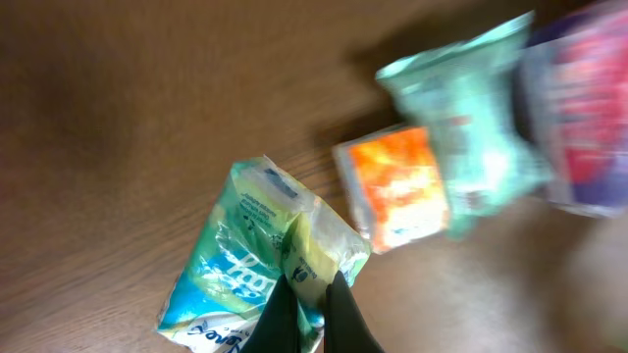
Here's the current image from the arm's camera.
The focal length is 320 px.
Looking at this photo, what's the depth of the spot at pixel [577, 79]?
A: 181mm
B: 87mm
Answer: A
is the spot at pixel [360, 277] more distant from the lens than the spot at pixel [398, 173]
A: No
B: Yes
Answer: B
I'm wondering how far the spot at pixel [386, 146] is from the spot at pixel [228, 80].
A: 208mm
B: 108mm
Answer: B
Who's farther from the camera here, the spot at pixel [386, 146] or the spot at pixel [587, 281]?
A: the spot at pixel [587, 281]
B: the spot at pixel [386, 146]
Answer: A
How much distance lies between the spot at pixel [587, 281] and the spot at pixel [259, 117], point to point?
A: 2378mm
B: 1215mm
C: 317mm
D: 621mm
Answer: C
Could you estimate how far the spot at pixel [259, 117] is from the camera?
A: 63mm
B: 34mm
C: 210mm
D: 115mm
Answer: C
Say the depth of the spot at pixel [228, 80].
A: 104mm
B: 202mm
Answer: B
